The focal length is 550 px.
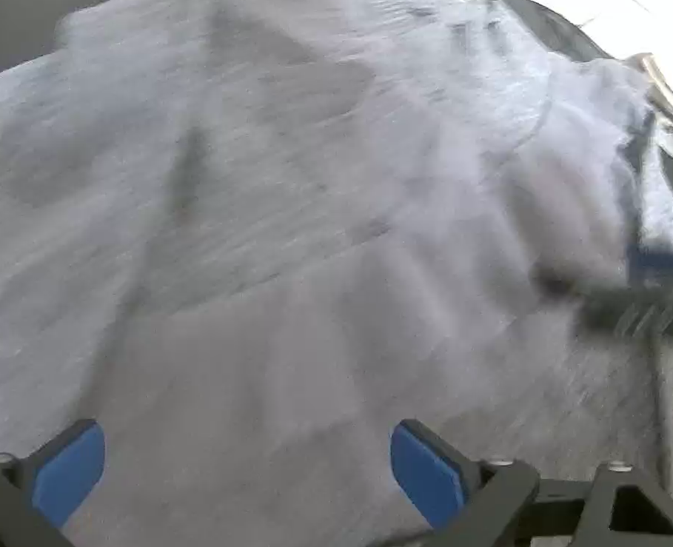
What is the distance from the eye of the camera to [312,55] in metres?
0.296

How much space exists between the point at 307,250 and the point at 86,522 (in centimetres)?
14.5

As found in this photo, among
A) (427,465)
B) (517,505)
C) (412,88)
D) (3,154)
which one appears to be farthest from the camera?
(412,88)

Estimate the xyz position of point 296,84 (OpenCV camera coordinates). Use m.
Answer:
(-0.019, -0.101, 0.281)

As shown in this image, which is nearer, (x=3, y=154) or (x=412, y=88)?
(x=3, y=154)

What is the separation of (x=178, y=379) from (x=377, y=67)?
0.714 feet

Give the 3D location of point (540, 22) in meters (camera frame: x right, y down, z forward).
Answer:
(0.199, -0.233, 0.450)

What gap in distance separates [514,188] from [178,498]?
9.87 inches

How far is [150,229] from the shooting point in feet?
0.708

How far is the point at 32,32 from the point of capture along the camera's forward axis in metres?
0.235

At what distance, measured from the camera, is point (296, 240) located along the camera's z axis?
0.791 ft

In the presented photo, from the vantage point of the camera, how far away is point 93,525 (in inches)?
6.40

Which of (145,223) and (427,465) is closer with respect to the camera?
(427,465)

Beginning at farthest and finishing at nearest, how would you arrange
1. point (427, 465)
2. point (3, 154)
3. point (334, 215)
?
point (334, 215)
point (3, 154)
point (427, 465)

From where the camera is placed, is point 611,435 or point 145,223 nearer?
point 145,223

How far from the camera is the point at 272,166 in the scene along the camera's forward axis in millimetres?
252

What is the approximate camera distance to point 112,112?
0.764 feet

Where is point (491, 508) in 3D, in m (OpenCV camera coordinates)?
(0.026, 0.037, 0.079)

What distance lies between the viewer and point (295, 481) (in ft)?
0.654

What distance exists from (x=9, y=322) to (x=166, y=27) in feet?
0.596

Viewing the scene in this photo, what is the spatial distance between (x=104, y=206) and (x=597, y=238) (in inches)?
11.47

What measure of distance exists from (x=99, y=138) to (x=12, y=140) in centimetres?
4.0

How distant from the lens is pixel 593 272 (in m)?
0.313
